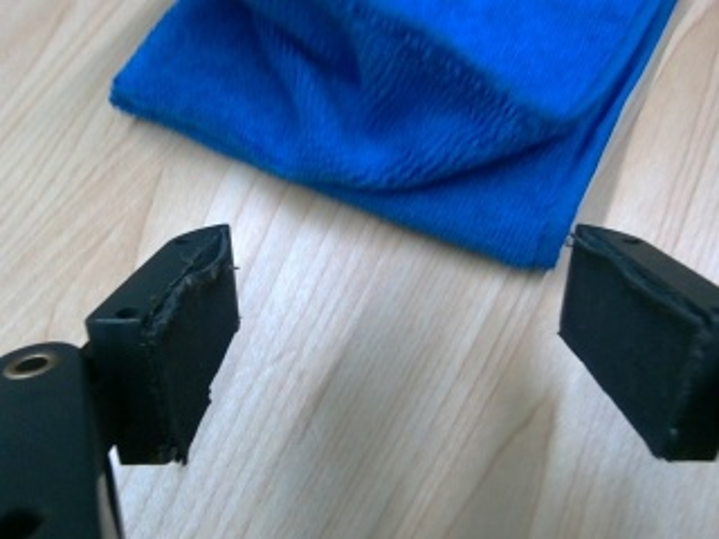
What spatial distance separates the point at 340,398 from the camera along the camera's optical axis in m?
0.12

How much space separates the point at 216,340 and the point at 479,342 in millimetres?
64

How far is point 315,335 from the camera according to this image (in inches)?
5.12

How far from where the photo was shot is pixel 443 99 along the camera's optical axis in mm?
119

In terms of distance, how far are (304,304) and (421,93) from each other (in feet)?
0.21

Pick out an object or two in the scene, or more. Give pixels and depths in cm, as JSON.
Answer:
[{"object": "cloth", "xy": [398, 102], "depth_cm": 12.3}]

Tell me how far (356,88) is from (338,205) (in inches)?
1.33

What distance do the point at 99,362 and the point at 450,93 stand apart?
0.09m

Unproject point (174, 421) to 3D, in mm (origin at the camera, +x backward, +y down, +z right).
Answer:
(-78, 24, -29)

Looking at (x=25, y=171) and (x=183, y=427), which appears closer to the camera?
(x=183, y=427)

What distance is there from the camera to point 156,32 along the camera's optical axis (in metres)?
0.16

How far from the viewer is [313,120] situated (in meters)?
0.13

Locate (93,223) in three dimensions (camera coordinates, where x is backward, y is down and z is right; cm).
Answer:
(-15.7, -1.5, -8.5)

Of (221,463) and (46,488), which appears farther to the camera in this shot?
(221,463)

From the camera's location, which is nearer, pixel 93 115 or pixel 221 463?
pixel 221 463

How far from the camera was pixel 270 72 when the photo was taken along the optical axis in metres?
0.15

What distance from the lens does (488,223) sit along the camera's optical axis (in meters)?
0.12

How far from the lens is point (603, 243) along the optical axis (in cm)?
8.7
